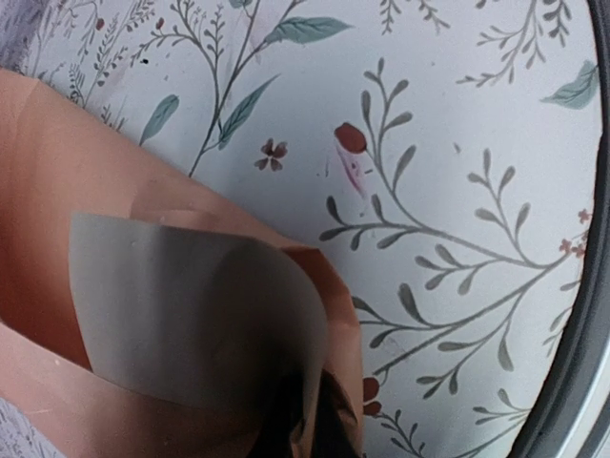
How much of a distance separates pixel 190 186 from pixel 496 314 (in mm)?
107

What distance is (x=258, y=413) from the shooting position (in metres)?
0.098

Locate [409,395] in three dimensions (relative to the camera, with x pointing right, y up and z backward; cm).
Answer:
(3.2, -5.2, -8.6)

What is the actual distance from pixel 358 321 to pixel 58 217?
0.141m

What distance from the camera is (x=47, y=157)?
5.12 inches

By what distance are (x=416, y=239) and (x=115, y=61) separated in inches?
6.27

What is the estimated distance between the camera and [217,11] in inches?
4.38

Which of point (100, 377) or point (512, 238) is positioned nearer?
point (512, 238)

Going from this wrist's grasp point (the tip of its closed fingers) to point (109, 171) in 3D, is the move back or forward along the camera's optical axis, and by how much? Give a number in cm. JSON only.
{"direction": "forward", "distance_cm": 2.6}

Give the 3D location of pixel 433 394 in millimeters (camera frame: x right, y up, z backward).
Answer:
(39, -51, -83)

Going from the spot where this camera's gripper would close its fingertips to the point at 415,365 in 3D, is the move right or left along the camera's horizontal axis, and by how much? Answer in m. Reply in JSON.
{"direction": "right", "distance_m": 0.033}

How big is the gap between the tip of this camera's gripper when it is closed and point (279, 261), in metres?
0.041

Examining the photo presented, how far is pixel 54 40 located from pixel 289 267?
23.7cm

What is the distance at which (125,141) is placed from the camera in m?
0.122

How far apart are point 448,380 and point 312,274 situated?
0.173 feet

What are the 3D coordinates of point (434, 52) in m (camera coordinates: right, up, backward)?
(0.041, 0.053, -0.085)

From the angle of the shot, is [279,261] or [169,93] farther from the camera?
[169,93]

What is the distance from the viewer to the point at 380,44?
90 millimetres

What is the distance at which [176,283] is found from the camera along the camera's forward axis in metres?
0.102

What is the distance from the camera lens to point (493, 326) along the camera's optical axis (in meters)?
0.079

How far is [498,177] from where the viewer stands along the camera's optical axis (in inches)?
3.12

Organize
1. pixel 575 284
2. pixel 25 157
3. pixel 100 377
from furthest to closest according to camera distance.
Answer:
pixel 25 157
pixel 100 377
pixel 575 284

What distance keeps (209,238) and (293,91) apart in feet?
0.179

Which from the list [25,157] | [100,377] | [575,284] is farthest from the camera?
[25,157]

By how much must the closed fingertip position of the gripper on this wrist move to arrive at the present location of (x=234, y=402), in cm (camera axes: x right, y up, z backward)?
(-2.4, -1.0, -0.6)

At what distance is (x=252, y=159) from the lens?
104 mm
